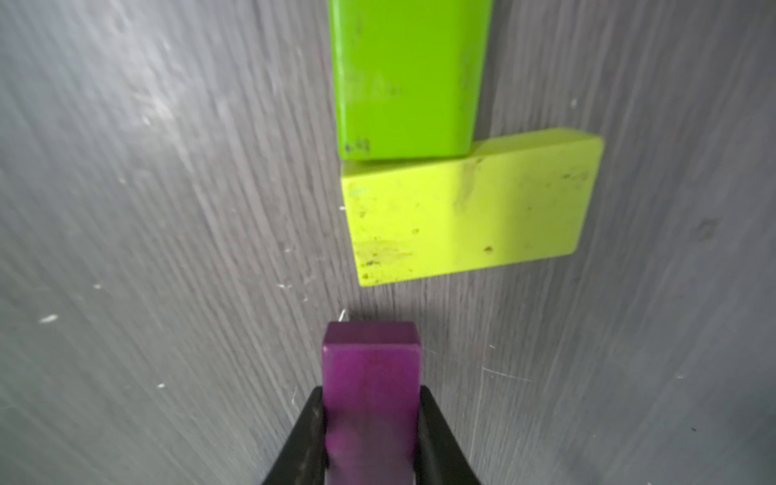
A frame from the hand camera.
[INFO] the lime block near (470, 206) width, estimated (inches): 1.1
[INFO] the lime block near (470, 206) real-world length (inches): 2.3
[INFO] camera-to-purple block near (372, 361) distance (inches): 2.9
